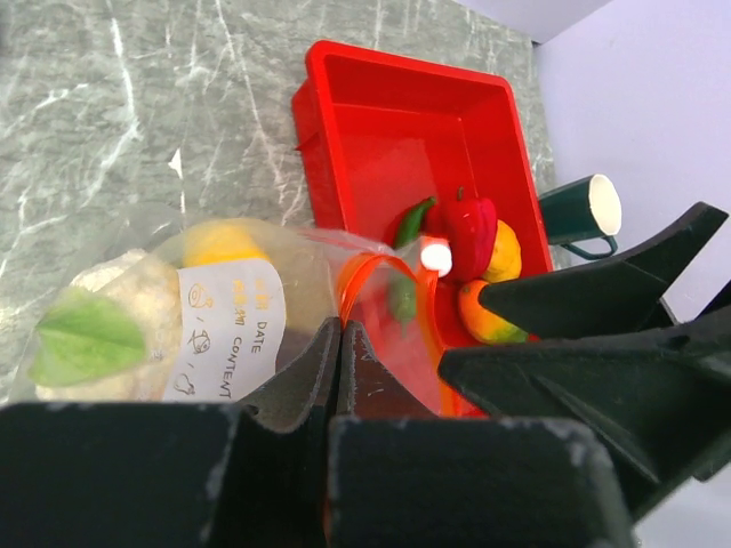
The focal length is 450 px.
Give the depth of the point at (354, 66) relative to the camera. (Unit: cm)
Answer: The camera is 41.8 centimetres from the point at (354, 66).
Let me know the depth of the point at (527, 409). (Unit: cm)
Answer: The depth is 16.0 centimetres.
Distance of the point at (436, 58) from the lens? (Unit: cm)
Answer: 59.9 centimetres from the camera.
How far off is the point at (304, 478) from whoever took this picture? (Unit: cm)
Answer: Roughly 5.6 centimetres from the viewpoint.
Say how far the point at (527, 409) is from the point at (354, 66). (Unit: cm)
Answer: They're about 36.2 centimetres apart.
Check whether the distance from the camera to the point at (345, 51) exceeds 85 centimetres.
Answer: nope
